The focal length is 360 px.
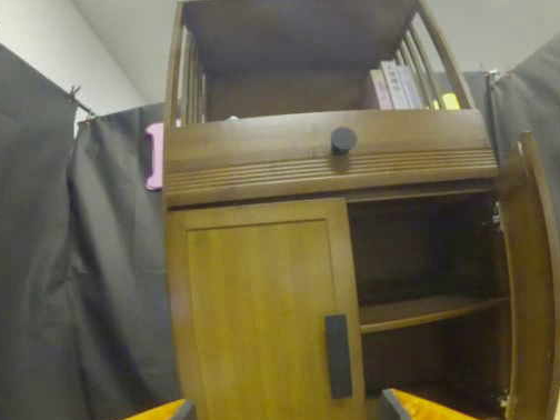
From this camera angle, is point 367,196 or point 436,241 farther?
point 436,241

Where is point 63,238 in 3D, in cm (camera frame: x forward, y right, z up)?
(113.7, -79.6, -11.5)

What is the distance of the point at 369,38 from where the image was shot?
0.881 meters

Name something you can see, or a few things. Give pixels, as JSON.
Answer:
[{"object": "black vertical handle", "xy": [339, 356]}, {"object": "wooden shoe cabinet", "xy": [329, 158]}, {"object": "inner shelf", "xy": [429, 312]}]

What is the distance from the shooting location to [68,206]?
3.917ft

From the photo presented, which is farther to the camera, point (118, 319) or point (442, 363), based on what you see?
point (118, 319)

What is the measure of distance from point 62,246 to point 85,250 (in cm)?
8.9

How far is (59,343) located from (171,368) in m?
0.408

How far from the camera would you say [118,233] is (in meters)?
1.183

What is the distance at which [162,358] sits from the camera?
109.2 cm

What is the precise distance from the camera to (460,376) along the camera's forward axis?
0.714m

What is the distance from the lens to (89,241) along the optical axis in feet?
3.810

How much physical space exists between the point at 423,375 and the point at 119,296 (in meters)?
1.010

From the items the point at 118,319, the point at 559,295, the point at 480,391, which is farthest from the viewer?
the point at 118,319

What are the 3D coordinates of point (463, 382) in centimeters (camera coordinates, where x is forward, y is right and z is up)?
(69.7, 45.7, -47.9)

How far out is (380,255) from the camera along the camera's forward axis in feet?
2.707

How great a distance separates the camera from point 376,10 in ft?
2.538

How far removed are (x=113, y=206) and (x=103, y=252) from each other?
0.198m
